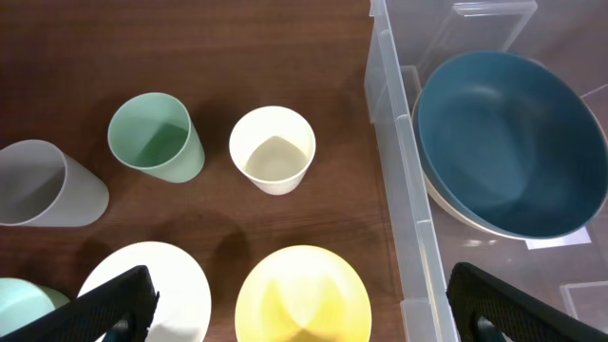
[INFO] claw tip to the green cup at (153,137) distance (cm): 30.5
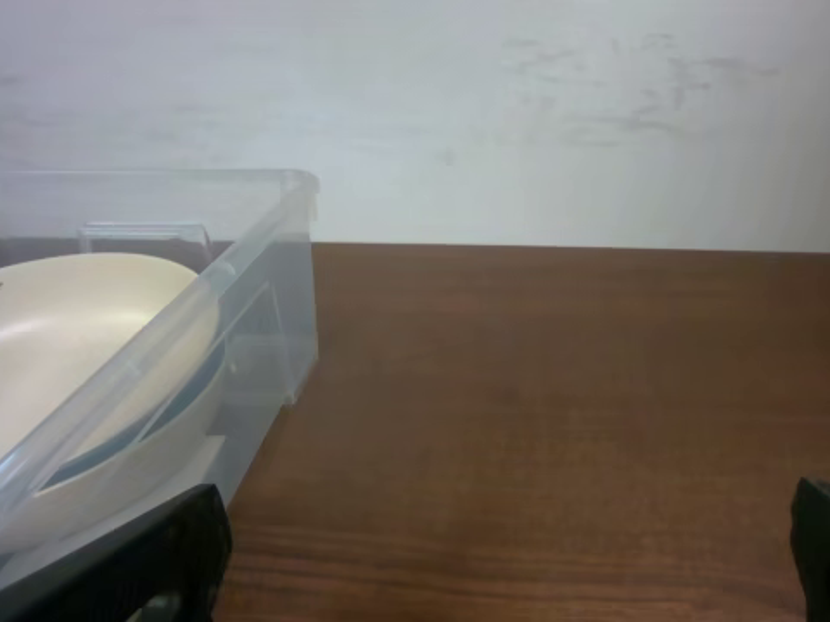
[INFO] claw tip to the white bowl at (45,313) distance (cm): 40.8
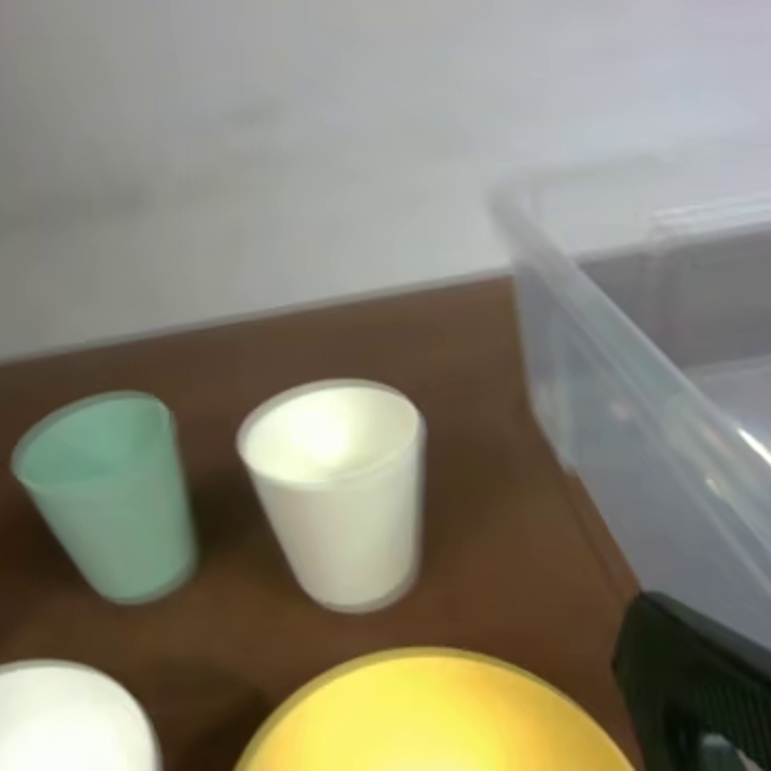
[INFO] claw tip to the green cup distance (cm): 29.3
